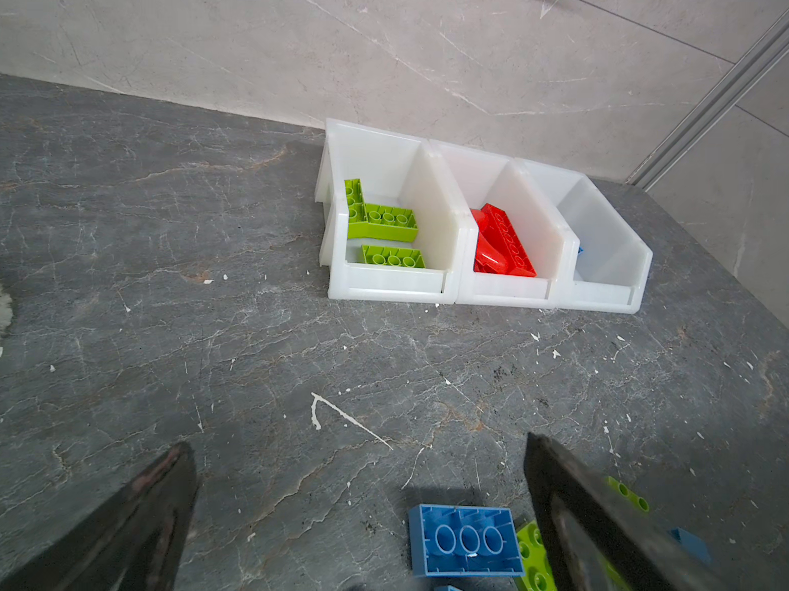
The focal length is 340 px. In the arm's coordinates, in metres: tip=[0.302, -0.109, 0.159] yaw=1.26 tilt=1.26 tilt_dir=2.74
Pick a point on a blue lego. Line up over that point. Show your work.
Blue lego: pixel (462, 539)
Where the gripper would land: (297, 554)
Offset right in the image ≈ 0.095 m
Offset up in the image ≈ 0.006 m
Image right, in the arm's axes = (cos(yaw), sin(yaw)) = (cos(1.26), sin(1.26)) = (0.306, 0.952)
Image up, in the arm's axes = (-sin(yaw), cos(yaw)) = (-0.952, 0.306)
Move = offset right * image right + offset up * image up = 0.095 * (0.306, 0.952) + 0.006 * (-0.952, 0.306) = (0.023, 0.092) m
Target = tip + move = (0.302, -0.109) + (0.023, 0.092) = (0.325, -0.017) m
Length of the move = sqrt(0.023^2 + 0.092^2) = 0.095 m
Lined up before the move (within 0.02 m)? 0.095 >= 0.02, so no
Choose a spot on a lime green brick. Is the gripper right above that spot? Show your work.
Lime green brick: pixel (381, 255)
Where the gripper would land: (297, 554)
Offset right in the image ≈ 0.046 m
Offset up in the image ≈ 0.203 m
Image right, in the arm's axes = (cos(yaw), sin(yaw)) = (cos(1.26), sin(1.26)) = (0.306, 0.952)
Image up, in the arm's axes = (-sin(yaw), cos(yaw)) = (-0.952, 0.306)
Move = offset right * image right + offset up * image up = 0.046 * (0.306, 0.952) + 0.203 * (-0.952, 0.306) = (-0.179, 0.106) m
Target = tip + move = (0.302, -0.109) + (-0.179, 0.106) = (0.123, -0.003) m
Length of the move = sqrt((-0.179)^2 + 0.106^2) = 0.208 m
Lined up (within 0.02 m)? 0.208 >= 0.02, so no
